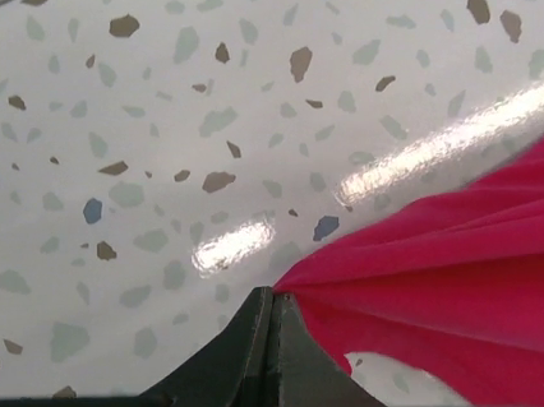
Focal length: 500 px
Query: Is the spot at pixel (461, 70) more distant from the camera than 15 cm? Answer yes or no.
Result: yes
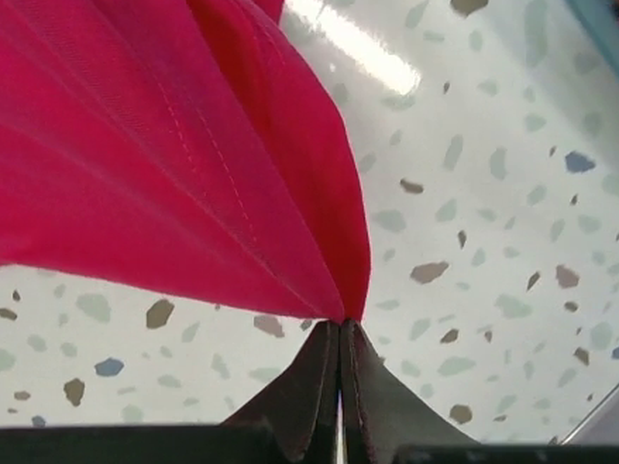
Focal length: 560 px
Query: Is the spot at pixel (382, 357) more distant from the camera than 19 cm? Answer yes or no.
Result: yes
